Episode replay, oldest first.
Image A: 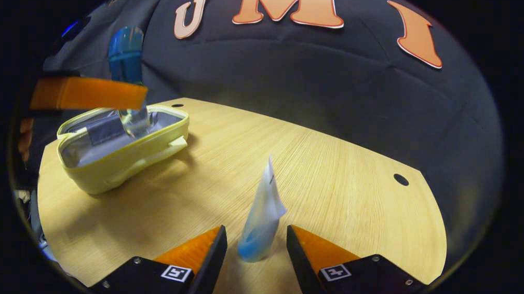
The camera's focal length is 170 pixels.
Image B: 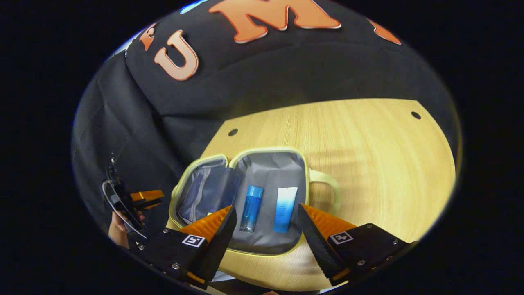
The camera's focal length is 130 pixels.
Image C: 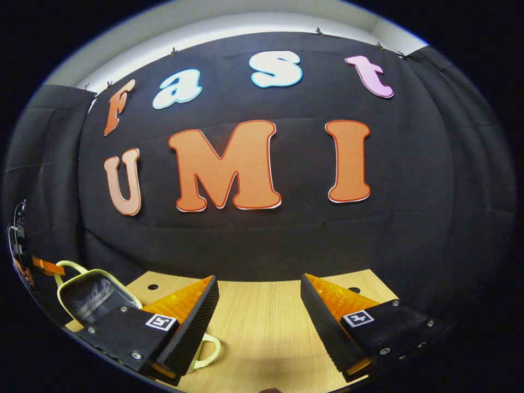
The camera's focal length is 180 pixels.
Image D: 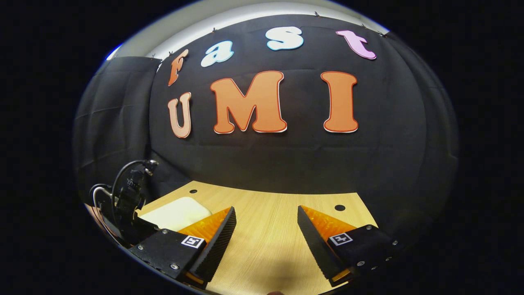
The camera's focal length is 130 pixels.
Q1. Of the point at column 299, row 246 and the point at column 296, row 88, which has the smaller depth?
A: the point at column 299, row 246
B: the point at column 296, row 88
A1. A

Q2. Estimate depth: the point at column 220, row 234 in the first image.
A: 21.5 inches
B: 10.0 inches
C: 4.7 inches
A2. C

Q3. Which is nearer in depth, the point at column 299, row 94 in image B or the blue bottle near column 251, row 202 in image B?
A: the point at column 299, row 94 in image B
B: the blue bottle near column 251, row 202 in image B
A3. B

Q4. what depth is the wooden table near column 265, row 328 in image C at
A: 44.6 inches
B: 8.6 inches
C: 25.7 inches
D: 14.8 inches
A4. D

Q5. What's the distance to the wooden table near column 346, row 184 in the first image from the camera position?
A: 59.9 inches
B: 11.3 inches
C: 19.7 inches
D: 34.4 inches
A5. B

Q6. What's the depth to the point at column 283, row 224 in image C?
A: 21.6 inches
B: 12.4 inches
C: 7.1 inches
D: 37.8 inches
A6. A

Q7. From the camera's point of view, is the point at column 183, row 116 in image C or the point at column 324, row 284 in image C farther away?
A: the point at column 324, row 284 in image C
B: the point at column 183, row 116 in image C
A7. B

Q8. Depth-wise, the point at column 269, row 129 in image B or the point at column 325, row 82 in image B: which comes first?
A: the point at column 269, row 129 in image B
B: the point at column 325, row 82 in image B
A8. B

